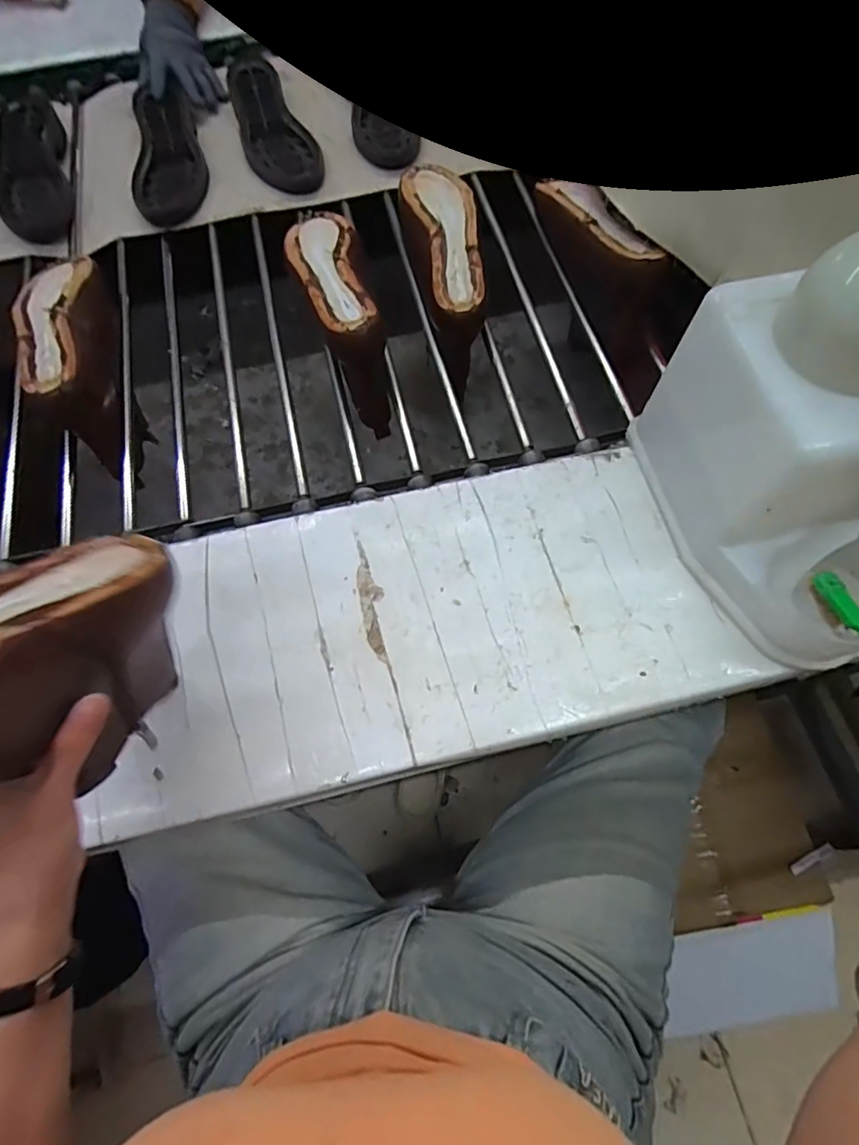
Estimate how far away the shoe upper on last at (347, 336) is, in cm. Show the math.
Endpoints: (292, 226), (389, 435)
True span ~ 26.5 cm
Span in pixels = sqrt((389 - 292)**2 + (435 - 226)**2) = 230 px
Focal length ~ 540 px
Depth = focal length * true span / span in pixels = 540 * 26.5 / 230 = 62.2 cm
